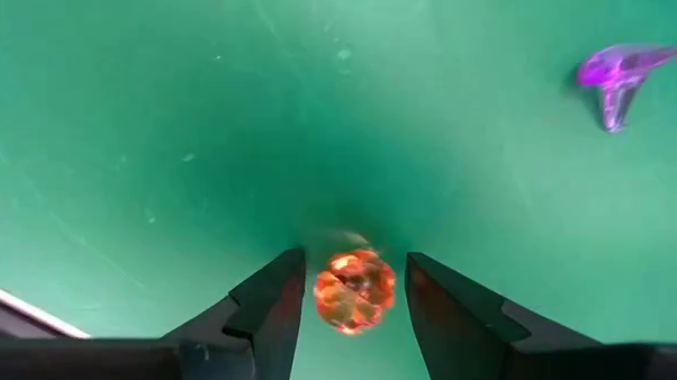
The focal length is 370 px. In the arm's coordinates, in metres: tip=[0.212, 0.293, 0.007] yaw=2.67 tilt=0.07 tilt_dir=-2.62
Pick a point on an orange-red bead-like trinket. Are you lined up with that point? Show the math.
Orange-red bead-like trinket: pixel (353, 290)
Spot straight below the gripper: (357, 266)
Offset right in the picture ≈ -0.002 m
Offset up in the picture ≈ -0.003 m
Picture right, in the arm's axes = (cos(yaw), sin(yaw)) = (cos(2.67), sin(2.67)) = (-0.891, 0.454)
Picture up, in the arm's axes = (-sin(yaw), cos(yaw)) = (-0.454, -0.891)
Move = offset right × picture right + offset up × picture up = -0.002 × (-0.891, 0.454) + (-0.003) × (-0.454, -0.891) = (0.003, 0.002) m
Goal = tip + move = (0.212, 0.293) + (0.003, 0.002) = (0.215, 0.295) m
Distance to move = √(0.003² + 0.002²) = 0.004 m
Lined up (within 0.02 m)? 0.004 < 0.02, so yes
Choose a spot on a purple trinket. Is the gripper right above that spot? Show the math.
Purple trinket: pixel (615, 70)
Spot straight below the gripper: (357, 266)
Offset right in the picture ≈ 0.064 m
Offset up in the picture ≈ 0.055 m
Picture right, in the arm's axes = (cos(yaw), sin(yaw)) = (cos(2.67), sin(2.67)) = (-0.891, 0.454)
Picture up, in the arm's axes = (-sin(yaw), cos(yaw)) = (-0.454, -0.891)
Move = offset right × picture right + offset up × picture up = 0.064 × (-0.891, 0.454) + 0.055 × (-0.454, -0.891) = (-0.082, -0.020) m
Goal = tip + move = (0.212, 0.293) + (-0.082, -0.020) = (0.130, 0.273) m
Distance to move = √((-0.082)² + (-0.020)²) = 0.084 m
Lined up (within 0.02 m)? 0.084 ≥ 0.02, so no
